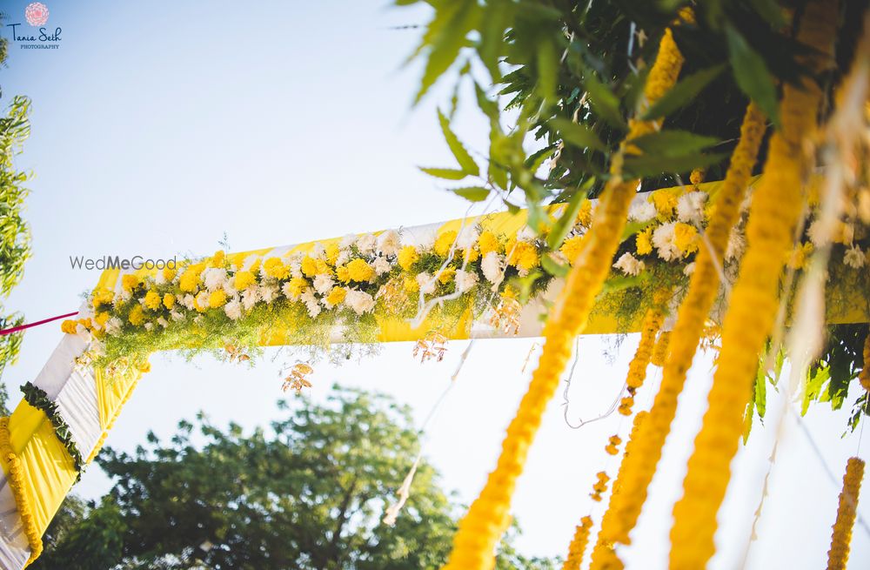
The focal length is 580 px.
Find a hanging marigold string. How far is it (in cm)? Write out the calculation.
Pixel: (685, 332)
Endpoints: (615, 541), (758, 110)
Apparent size = √((758 - 615)² + (541 - 110)²) = 454 px
Physical size ≈ 100.0 cm
Depth = focal length · physical size / apparent size = 580 · 100.0 / 454 = 127.8 cm
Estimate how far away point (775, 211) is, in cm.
110.1
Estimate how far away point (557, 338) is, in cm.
123.9
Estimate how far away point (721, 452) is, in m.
1.004
